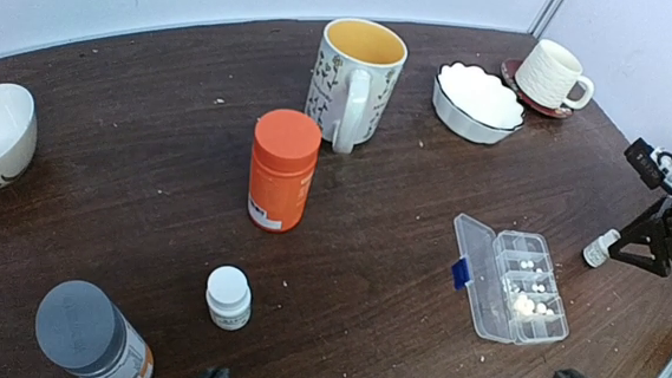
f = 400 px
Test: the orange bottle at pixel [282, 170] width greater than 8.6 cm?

no

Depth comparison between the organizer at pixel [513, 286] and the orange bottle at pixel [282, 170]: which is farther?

the organizer

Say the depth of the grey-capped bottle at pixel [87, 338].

16.0 cm

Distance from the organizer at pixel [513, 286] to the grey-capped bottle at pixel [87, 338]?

37.3 cm

